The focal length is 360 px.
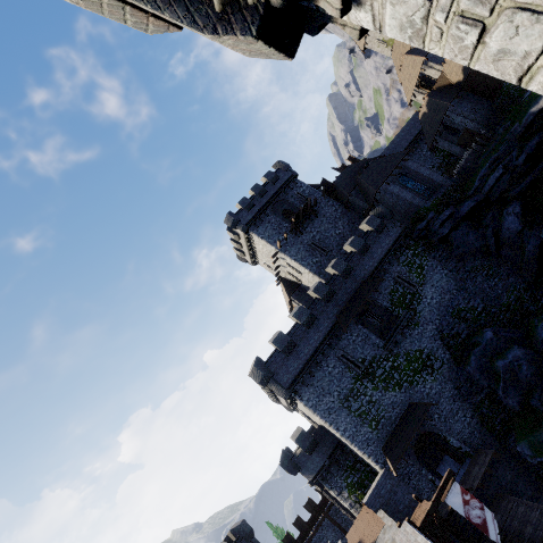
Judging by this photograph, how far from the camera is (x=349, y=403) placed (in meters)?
30.7

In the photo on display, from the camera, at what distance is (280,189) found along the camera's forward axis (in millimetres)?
46070

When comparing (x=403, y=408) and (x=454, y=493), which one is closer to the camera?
(x=454, y=493)

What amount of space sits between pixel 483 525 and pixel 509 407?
484 inches

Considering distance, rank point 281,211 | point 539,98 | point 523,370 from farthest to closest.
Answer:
point 281,211 → point 539,98 → point 523,370

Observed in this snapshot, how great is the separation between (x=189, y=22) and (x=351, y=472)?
3647 centimetres

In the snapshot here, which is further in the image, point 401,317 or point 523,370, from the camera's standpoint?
point 401,317

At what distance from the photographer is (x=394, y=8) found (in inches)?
119

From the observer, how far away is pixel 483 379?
2854cm

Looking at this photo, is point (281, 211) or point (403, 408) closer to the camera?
point (403, 408)

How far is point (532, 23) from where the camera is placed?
2.48 m

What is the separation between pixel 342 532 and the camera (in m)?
39.7

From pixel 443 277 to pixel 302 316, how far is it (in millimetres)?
13910

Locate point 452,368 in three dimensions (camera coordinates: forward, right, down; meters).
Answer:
(31.13, 15.33, 8.10)

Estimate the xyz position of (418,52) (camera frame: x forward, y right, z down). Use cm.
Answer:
(4362, 1832, -2720)

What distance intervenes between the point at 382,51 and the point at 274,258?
115ft

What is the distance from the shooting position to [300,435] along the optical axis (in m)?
33.6

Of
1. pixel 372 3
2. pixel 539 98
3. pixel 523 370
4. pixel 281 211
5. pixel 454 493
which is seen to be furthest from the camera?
pixel 281 211

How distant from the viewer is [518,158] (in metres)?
31.8

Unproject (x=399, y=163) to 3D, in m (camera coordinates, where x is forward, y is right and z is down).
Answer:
(39.25, 14.08, -11.98)

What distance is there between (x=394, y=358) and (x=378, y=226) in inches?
500

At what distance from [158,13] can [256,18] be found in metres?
1.38

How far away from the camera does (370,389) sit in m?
31.0
